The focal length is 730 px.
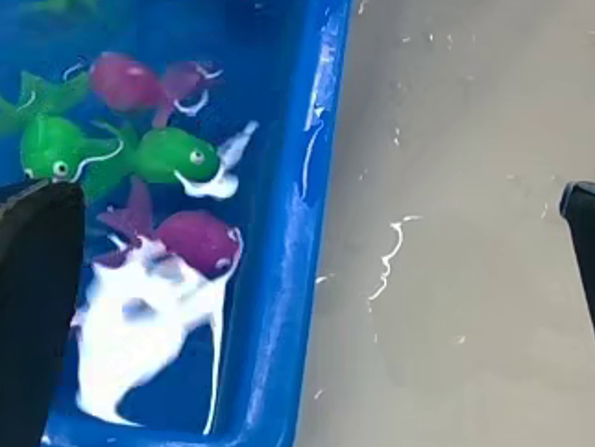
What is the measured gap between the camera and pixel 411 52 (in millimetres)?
279

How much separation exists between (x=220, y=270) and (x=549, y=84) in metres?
0.16

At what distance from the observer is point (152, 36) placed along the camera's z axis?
0.745ft

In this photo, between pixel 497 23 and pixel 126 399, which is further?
pixel 497 23

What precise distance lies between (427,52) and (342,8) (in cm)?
11.2

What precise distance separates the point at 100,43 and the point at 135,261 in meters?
0.07

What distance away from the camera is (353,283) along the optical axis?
22.9cm

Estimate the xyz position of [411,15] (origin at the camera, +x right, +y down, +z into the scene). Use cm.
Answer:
(4.5, -8.3, 28.9)

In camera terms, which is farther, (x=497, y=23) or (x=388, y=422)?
(x=497, y=23)

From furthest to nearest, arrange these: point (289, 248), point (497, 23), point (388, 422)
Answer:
point (497, 23) → point (388, 422) → point (289, 248)

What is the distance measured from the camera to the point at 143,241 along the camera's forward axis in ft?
0.64

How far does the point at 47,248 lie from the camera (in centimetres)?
8.1

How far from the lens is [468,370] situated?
222mm

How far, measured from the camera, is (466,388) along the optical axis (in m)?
0.22

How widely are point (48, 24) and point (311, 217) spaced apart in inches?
4.89

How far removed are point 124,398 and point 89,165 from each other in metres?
0.06

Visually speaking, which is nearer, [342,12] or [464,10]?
[342,12]

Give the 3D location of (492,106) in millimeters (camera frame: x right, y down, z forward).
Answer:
(74, -44, 273)

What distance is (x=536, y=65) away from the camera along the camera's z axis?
28.3cm

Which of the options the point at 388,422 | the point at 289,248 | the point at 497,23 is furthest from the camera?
the point at 497,23

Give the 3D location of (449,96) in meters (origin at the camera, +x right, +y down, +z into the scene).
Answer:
(0.057, -0.048, 0.272)

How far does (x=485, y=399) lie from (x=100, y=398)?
0.11 m

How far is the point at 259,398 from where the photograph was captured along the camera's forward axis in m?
0.13
